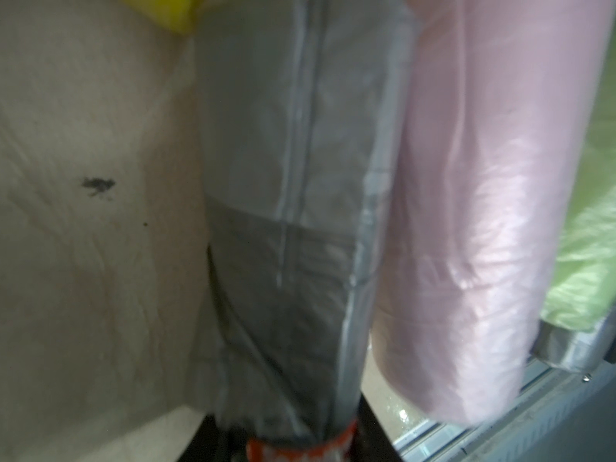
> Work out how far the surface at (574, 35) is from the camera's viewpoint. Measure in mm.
53mm.
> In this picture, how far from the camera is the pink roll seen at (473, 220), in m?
0.067m.
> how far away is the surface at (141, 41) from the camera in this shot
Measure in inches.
2.2in.
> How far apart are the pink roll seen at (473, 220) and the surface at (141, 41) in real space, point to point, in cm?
8.9cm.
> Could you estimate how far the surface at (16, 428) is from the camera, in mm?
71mm.
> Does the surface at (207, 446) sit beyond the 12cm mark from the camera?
No.
